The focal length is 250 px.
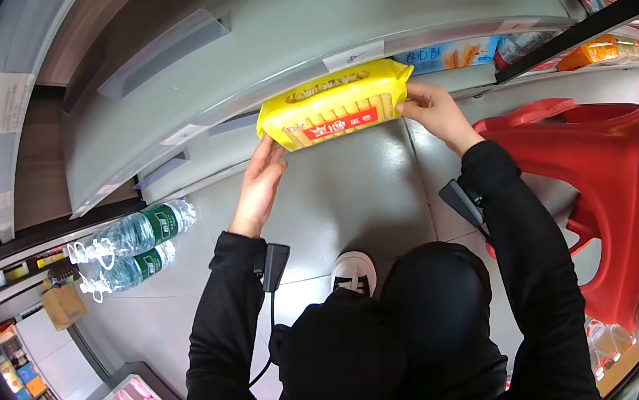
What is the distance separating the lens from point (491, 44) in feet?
0.939

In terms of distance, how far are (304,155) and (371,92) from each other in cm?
29.1

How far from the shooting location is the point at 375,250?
59.4 centimetres

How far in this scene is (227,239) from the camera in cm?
30.6

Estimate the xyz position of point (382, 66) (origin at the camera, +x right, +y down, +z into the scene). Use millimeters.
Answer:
(83, -177, 287)

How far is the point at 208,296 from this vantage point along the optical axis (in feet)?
0.896

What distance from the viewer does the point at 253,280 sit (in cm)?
31.6

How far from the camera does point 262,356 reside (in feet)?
0.922

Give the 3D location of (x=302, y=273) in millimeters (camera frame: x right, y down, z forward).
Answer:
(-47, 194, 631)

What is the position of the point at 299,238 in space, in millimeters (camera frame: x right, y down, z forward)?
(-49, 94, 608)

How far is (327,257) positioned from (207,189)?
384mm

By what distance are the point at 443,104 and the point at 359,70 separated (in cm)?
12.1

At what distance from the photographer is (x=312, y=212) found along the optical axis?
59.2 centimetres

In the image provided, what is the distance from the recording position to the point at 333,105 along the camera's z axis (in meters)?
0.307

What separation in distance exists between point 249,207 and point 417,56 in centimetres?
34.3

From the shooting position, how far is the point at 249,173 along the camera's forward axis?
32.5 cm
